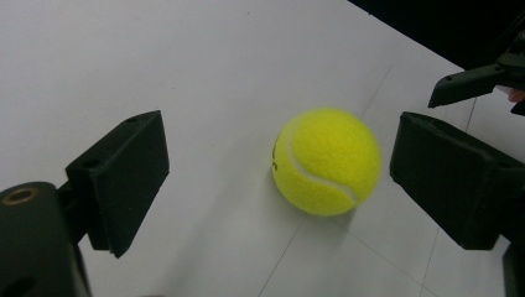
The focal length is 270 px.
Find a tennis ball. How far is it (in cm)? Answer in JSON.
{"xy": [327, 154], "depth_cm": 14.1}
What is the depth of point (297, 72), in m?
0.249
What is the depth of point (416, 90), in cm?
27.3
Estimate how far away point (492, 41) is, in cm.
62.2
